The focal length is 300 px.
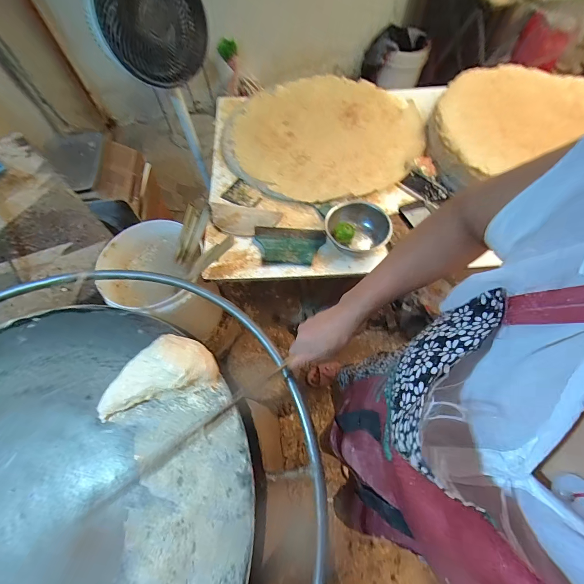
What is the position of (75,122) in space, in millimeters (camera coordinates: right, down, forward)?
(-1526, -1192, 2140)

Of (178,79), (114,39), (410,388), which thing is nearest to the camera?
(410,388)

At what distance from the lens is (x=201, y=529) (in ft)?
1.30

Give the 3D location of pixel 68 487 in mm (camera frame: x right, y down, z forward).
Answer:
(-310, 271, 423)

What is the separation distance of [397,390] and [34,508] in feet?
1.67

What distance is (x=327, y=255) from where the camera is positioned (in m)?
0.80

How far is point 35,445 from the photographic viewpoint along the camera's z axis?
45.0 cm

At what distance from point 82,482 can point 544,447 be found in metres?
0.54

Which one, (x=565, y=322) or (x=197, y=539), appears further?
(x=197, y=539)

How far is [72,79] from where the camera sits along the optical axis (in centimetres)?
194.2

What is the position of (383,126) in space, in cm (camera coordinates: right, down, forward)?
(31.0, -56.1, 103.2)

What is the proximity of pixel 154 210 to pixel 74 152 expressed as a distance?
1.396 feet

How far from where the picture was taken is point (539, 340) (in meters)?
0.20

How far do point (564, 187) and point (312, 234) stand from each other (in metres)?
0.63

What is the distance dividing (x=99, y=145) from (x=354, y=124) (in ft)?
3.37

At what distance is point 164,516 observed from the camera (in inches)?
15.97

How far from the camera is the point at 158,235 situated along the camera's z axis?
89.6cm

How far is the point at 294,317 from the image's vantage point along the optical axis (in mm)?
1497

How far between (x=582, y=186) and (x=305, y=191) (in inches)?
29.09

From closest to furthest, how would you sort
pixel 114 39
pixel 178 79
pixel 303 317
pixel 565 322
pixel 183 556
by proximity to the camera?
pixel 565 322
pixel 183 556
pixel 114 39
pixel 178 79
pixel 303 317

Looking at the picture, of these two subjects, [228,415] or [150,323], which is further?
[150,323]

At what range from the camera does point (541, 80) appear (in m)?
0.97

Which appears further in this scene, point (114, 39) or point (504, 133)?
point (504, 133)
